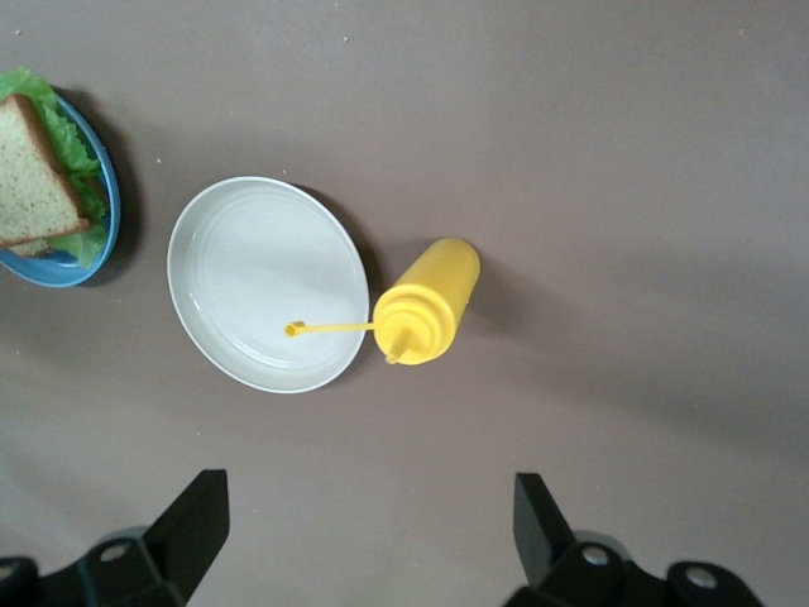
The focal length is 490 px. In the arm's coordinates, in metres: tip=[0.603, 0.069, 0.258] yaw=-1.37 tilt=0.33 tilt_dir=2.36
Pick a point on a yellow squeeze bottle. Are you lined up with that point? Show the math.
Yellow squeeze bottle: pixel (417, 315)
Where the gripper would land: (446, 348)
Gap right in the picture ≈ -0.015 m
Gap up in the picture ≈ 0.020 m
Picture right, in the arm's axes = (cos(yaw), sin(yaw)) = (cos(-1.37), sin(-1.37)) = (0.199, -0.980)
Picture up, in the arm's axes = (-sin(yaw), cos(yaw)) = (0.980, 0.199)
Move = gap right × picture right + gap up × picture up = -0.015 × (0.199, -0.980) + 0.020 × (0.980, 0.199) = (0.017, 0.019) m
Goal = tip + move = (0.603, 0.069) + (0.017, 0.019) = (0.620, 0.088) m
Distance to move = √(0.017² + 0.019²) = 0.025 m
Lined up (within 0.02 m)? 0.025 ≥ 0.02, so no
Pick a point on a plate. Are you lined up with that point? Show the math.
Plate: pixel (262, 259)
Where the gripper would land: (446, 348)
Gap right in the picture ≈ -0.194 m
Gap up in the picture ≈ 0.016 m
Picture right, in the arm's axes = (cos(yaw), sin(yaw)) = (cos(-1.37), sin(-1.37)) = (0.199, -0.980)
Picture up, in the arm's axes = (-sin(yaw), cos(yaw)) = (0.980, 0.199)
Move = gap right × picture right + gap up × picture up = -0.194 × (0.199, -0.980) + 0.016 × (0.980, 0.199) = (-0.023, 0.193) m
Goal = tip + move = (0.603, 0.069) + (-0.023, 0.193) = (0.580, 0.262) m
Distance to move = √((-0.023)² + 0.193²) = 0.194 m
Lined up (within 0.02 m)? 0.194 ≥ 0.02, so no
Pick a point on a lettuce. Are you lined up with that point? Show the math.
Lettuce: pixel (85, 245)
Where the gripper would land: (446, 348)
Gap right in the picture ≈ -0.371 m
Gap up in the picture ≈ 0.026 m
Picture right, in the arm's axes = (cos(yaw), sin(yaw)) = (cos(-1.37), sin(-1.37)) = (0.199, -0.980)
Picture up, in the arm's axes = (-sin(yaw), cos(yaw)) = (0.980, 0.199)
Move = gap right × picture right + gap up × picture up = -0.371 × (0.199, -0.980) + 0.026 × (0.980, 0.199) = (-0.048, 0.369) m
Goal = tip + move = (0.603, 0.069) + (-0.048, 0.369) = (0.555, 0.438) m
Distance to move = √((-0.048)² + 0.369²) = 0.372 m
Lined up (within 0.02 m)? 0.372 ≥ 0.02, so no
